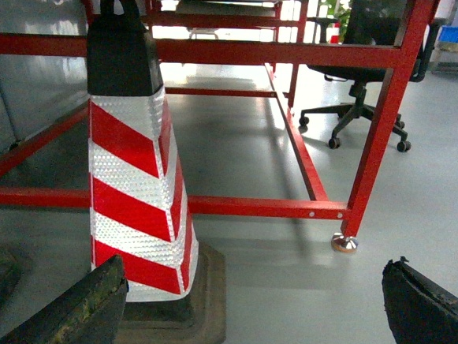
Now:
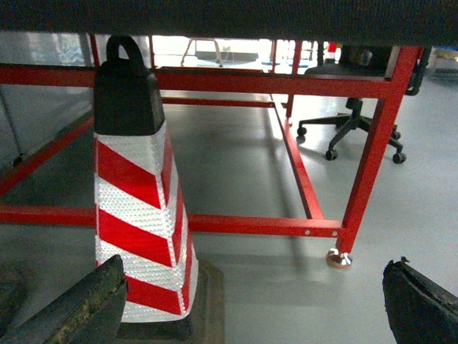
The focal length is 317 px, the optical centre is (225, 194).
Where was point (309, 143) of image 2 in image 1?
[311, 132]
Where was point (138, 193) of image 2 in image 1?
[134, 160]
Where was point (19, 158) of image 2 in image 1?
[15, 144]
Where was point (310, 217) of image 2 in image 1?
[314, 199]
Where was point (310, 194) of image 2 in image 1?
[314, 177]
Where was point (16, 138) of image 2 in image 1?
[13, 123]
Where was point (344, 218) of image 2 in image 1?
[350, 200]
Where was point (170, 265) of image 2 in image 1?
[169, 240]
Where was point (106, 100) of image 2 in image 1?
[100, 57]
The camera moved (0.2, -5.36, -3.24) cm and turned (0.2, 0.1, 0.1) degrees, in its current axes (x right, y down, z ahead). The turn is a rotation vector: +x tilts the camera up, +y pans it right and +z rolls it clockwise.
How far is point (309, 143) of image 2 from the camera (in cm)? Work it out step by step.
In image 1: (311, 132)
Lens distortion: small
With the camera's turn undone = (311, 132) rotated by (-0.2, -0.1, -0.1) degrees = (310, 133)
Disparity in y = 133 - 143 = -10 px
Pixels from centre = 133 - 194 = -61 px
Depth = (focal length * move down - pixels from centre * move ahead) / disparity = (317 * (-5.36) - (-61) * (-3.24)) / (-10) = (-1699.12 - 197.64) / (-10) = -1896.76 / (-10) = 189.7 cm
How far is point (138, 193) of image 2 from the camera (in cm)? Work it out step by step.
In image 1: (134, 160)
Lens distortion: small
With the camera's turn undone = (134, 160) rotated by (-0.2, -0.1, -0.1) degrees = (133, 161)
Disparity in y = 161 - 193 = -32 px
Pixels from centre = 161 - 194 = -33 px
Depth = (focal length * move down - pixels from centre * move ahead) / disparity = (317 * (-5.36) - (-33) * (-3.24)) / (-32) = (-1699.12 - 106.92) / (-32) = -1806.04 / (-32) = 56.4 cm
